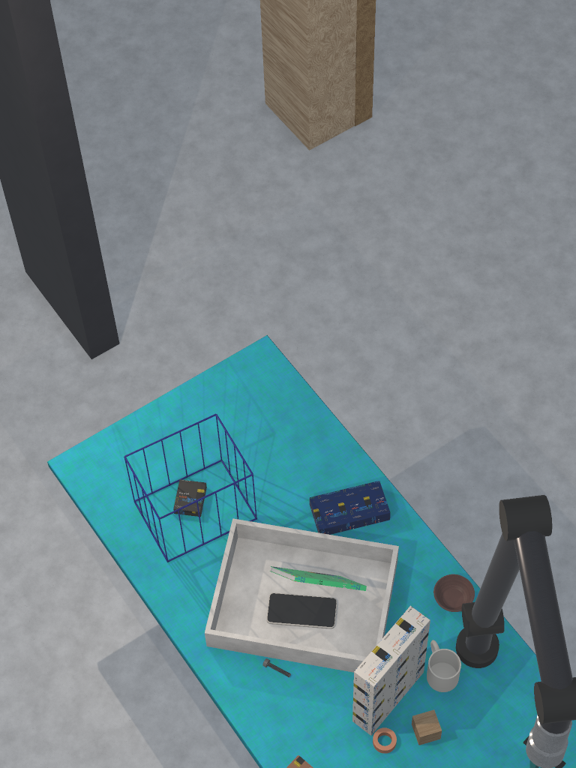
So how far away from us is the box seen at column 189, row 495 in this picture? 3.76 metres.
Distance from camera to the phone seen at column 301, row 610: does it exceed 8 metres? No.
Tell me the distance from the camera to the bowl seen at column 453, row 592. 3.62 metres.
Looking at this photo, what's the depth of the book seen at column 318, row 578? 3.49 metres.
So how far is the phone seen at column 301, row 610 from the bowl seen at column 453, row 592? 0.36 metres.
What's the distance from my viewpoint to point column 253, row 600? 3.63 metres.
